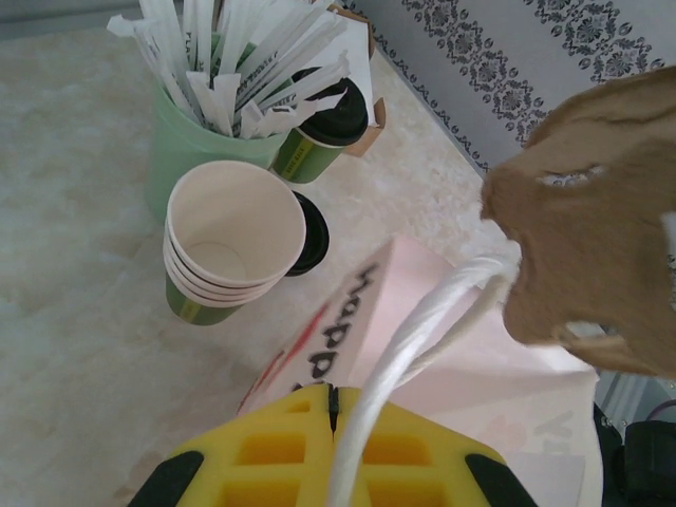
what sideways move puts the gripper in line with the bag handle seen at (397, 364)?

Looks like 11 millimetres to the right.

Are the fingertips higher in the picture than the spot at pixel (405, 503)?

Yes.

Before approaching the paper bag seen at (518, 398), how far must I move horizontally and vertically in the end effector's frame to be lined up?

To line the gripper up with the paper bag seen at (518, 398) in its own frame, it should move 84 millimetres to the right and 69 millimetres down.

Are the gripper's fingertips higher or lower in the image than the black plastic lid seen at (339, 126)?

The gripper's fingertips are lower in the image.

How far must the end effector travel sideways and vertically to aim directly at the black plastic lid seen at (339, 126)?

Roughly 5 millimetres to the right and 11 millimetres up.

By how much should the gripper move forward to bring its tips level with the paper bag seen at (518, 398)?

About 72 millimetres, forward only.

